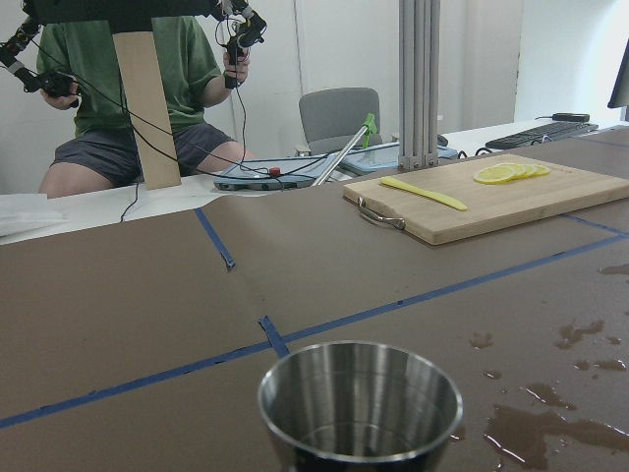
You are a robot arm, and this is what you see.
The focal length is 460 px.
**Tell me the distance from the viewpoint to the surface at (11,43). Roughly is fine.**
116 cm

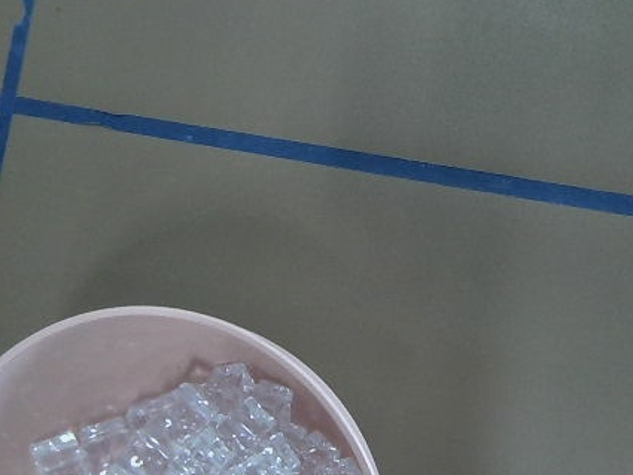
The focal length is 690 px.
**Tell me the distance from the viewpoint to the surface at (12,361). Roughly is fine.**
29 cm

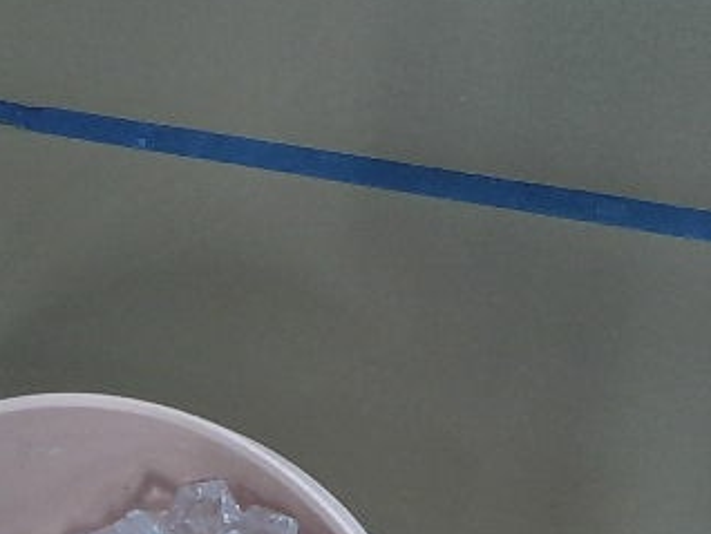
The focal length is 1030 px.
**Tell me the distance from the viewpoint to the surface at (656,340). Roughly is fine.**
34 cm

